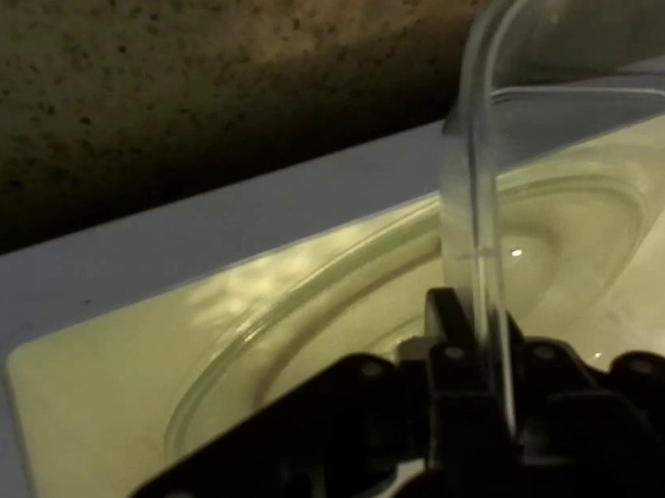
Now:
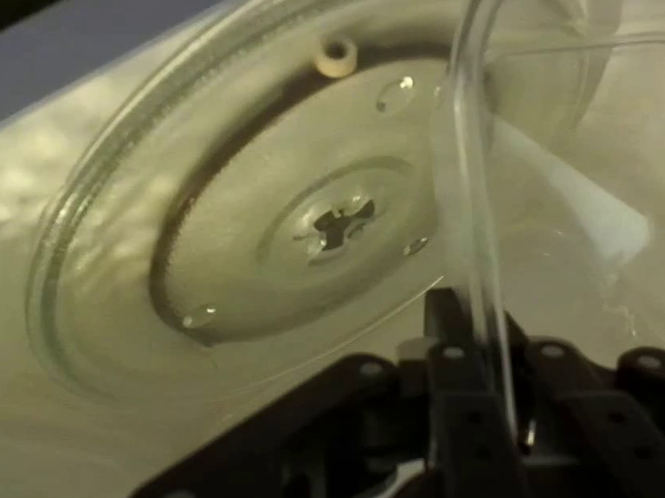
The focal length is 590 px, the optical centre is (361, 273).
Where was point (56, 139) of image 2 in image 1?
[305, 262]
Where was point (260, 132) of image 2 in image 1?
[409, 272]
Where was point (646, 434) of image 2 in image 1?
on the gripper
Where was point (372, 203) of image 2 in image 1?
hidden
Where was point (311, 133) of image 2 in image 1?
[438, 278]
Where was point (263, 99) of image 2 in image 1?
[426, 251]
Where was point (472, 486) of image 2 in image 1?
on the gripper
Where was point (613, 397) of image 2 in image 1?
on the gripper
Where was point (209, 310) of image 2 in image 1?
hidden
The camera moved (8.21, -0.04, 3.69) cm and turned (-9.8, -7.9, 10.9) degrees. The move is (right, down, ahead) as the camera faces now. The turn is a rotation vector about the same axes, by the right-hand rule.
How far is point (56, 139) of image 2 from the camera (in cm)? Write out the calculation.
Same point in image 1: (305, 262)
Lens distortion: small
With the camera's turn undone = (305, 262) rotated by (9.8, 7.9, -10.9) degrees = (375, 164)
Disparity in x = 375 − 56 = 319 px
Pixels from centre = 375 − 361 = 14 px
Depth = (focal length × move right − pixels from centre × move ahead) / disparity = (590 × 8.21 − 14 × 3.69) / 319 = (4843.9 − 51.66) / 319 = 4792.24 / 319 = 15.0 cm
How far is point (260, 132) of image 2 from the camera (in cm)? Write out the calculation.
Same point in image 1: (409, 272)
Lens distortion: small
With the camera's turn undone = (409, 272) rotated by (9.8, 7.9, -10.9) degrees = (483, 152)
Disparity in x = 483 − 260 = 223 px
Pixels from centre = 483 − 361 = 122 px
Depth = (focal length × move right − pixels from centre × move ahead) / disparity = (590 × 8.21 − 122 × 3.69) / 223 = (4843.9 − 450.18) / 223 = 4393.72 / 223 = 19.7 cm
